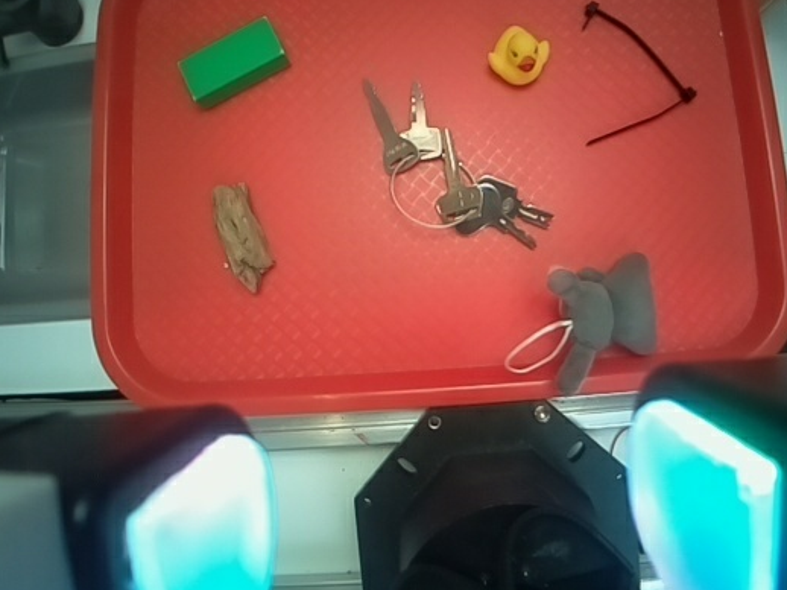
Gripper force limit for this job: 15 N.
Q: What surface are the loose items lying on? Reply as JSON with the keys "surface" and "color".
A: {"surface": "tray", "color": "red"}
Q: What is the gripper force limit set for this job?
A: 15 N
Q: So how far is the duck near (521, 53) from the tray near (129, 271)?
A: Approx. 259 mm.
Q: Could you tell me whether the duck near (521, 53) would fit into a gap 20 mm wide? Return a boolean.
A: False
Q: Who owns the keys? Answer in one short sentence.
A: The photo can't tell me who owns them.
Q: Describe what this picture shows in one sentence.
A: A red tray seen from above holds a green block, a bunch of keys, a small yellow rubber duck, a black cable tie, a piece of wood and a grey soft toy with a white loop, with dark gripper parts at the bottom edge.
